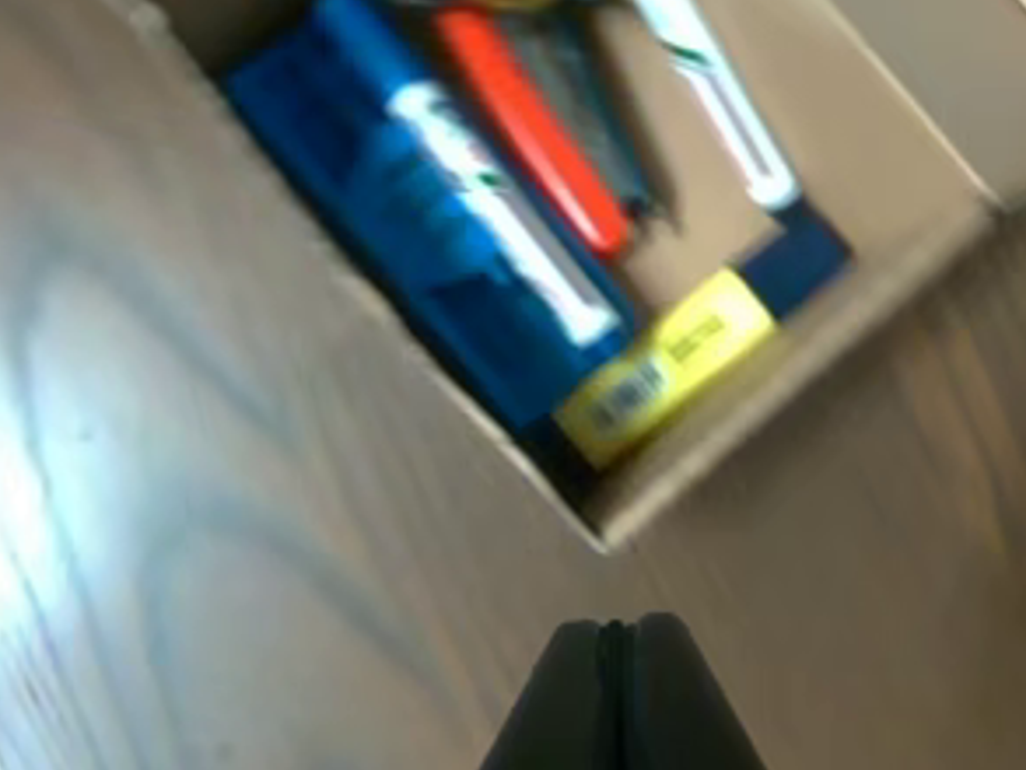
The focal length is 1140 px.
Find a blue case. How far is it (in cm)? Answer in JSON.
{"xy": [309, 89], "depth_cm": 35.7}
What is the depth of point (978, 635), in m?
0.38
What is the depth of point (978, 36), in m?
0.35
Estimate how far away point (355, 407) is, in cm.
36.6
